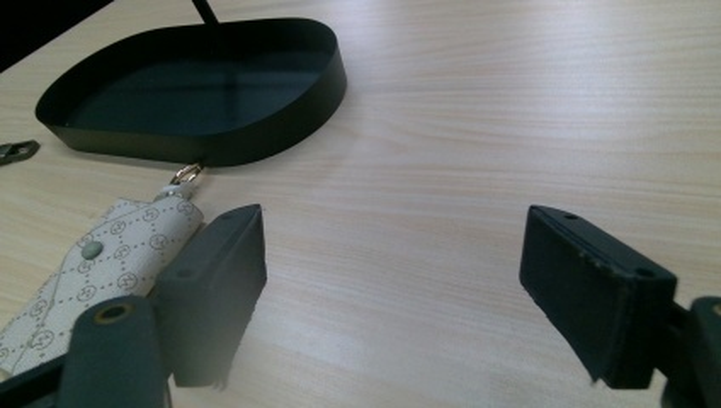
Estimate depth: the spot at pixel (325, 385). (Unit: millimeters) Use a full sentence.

The spot at pixel (325, 385) sits 151 mm from the camera.

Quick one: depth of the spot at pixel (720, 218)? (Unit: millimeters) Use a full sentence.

From the viewpoint of this photo, the spot at pixel (720, 218) is 159 mm away.

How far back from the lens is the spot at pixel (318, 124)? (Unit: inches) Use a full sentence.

The estimated depth of the spot at pixel (318, 124) from the camera is 10.2 in.

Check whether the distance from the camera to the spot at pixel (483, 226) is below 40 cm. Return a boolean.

True

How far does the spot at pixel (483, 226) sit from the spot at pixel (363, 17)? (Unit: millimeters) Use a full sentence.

As the crow flies, the spot at pixel (363, 17) to the spot at pixel (483, 226) is 268 mm.

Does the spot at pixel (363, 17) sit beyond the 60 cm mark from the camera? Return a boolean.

False

